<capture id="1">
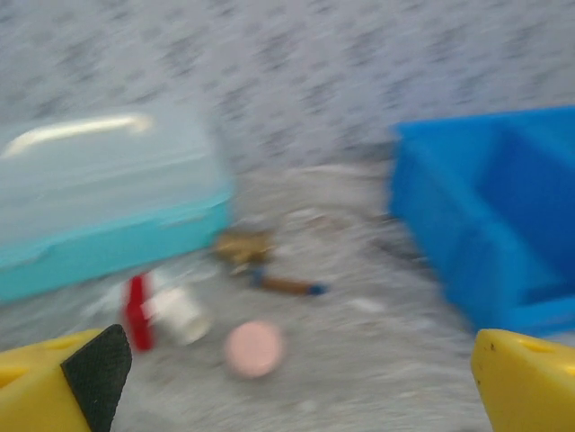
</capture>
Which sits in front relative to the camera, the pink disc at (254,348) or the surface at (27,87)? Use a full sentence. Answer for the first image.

Of the pink disc at (254,348) and the surface at (27,87), the one in front from the camera's view is the pink disc at (254,348).

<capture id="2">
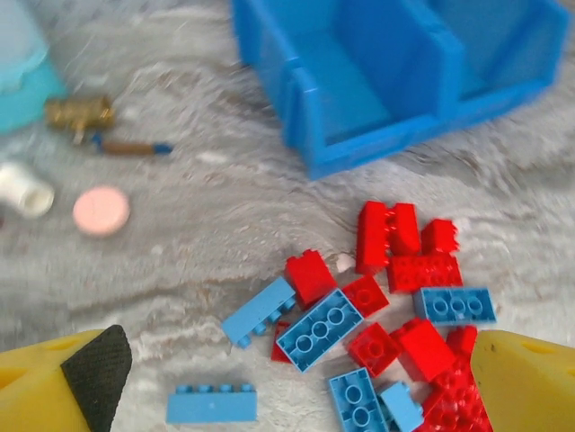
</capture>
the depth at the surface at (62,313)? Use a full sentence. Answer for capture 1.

The distance from the camera to the surface at (62,313) is 13.6 in.

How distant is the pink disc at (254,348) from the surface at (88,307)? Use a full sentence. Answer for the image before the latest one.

The real-world distance between the surface at (88,307) and the pink disc at (254,348) is approximately 7.1 in.

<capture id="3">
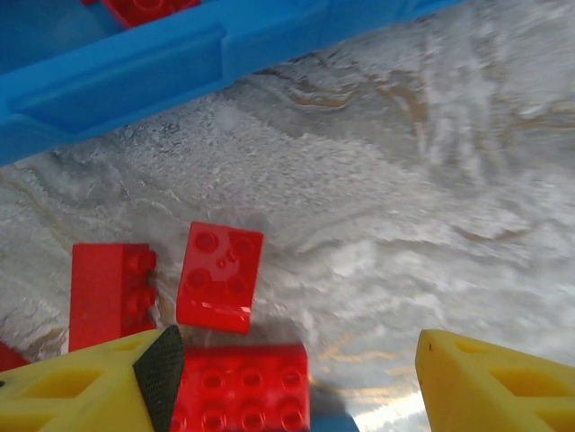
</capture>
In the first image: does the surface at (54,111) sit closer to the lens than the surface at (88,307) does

no

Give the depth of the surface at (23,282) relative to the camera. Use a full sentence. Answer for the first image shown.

The camera sees the surface at (23,282) at a depth of 13.4 in.

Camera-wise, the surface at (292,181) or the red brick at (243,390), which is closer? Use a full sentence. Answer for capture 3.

Of the surface at (292,181) and the red brick at (243,390), nearest the camera position is the red brick at (243,390).

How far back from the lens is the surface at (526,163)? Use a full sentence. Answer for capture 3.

As far as I can tell, the surface at (526,163) is 7.2 in from the camera.

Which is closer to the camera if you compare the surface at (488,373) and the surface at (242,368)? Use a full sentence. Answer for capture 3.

Comparing the surface at (488,373) and the surface at (242,368), the smaller distance from the camera belongs to the surface at (488,373).

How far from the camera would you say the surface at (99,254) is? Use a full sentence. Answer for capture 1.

From where the picture was taken, the surface at (99,254) is about 13.9 in away.

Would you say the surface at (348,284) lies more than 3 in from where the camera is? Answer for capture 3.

yes

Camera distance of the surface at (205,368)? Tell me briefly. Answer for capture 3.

The camera depth at the surface at (205,368) is 5.7 in.

